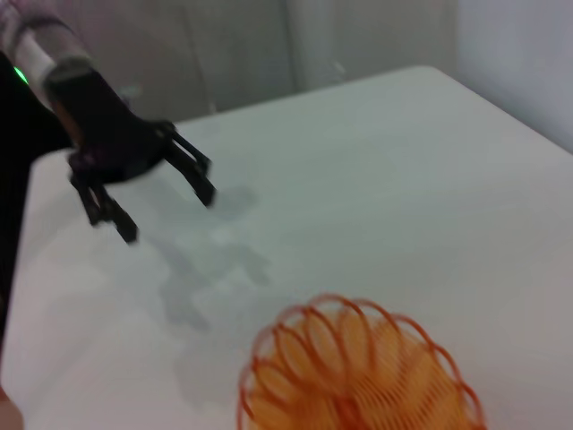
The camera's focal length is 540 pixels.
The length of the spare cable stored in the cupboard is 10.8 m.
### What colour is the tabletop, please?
White or very light grey.

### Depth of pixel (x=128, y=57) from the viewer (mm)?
~1747 mm

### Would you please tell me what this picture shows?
A dark robot gripper hangs over a pale tabletop, with an orange basket with a looped edge in the foreground.

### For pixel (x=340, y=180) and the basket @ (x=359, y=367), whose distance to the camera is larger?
pixel (x=340, y=180)

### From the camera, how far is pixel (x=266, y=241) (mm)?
~545 mm

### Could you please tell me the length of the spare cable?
The spare cable is 10.8 m long.

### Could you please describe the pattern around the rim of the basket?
The rim has a row of open, overlapping loops.

